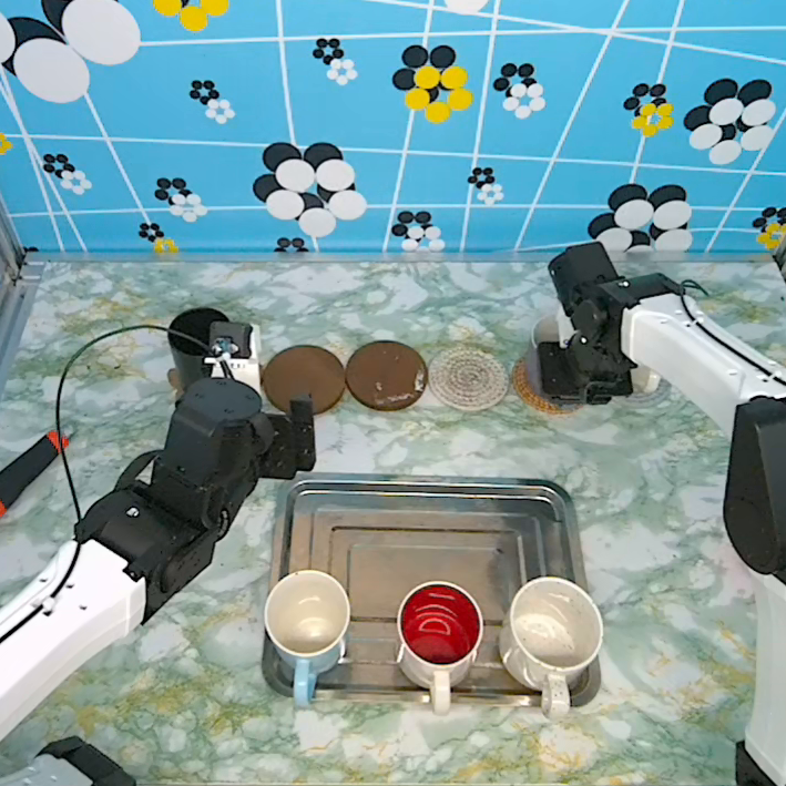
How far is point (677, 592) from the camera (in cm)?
90.5
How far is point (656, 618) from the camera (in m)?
0.888
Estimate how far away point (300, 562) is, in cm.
93.3
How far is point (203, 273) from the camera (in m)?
1.215
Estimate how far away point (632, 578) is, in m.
0.917
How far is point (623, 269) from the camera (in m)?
1.216
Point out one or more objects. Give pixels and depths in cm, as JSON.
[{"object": "scratched brown round coaster", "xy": [385, 375], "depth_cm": 108.4}, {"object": "red inside mug", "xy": [442, 623], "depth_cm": 86.3}, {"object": "white mug blue handle", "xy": [309, 612], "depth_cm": 87.1}, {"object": "white mug", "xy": [552, 630], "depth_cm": 86.5}]
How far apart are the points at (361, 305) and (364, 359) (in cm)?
10.5
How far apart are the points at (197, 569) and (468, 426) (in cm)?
51.7
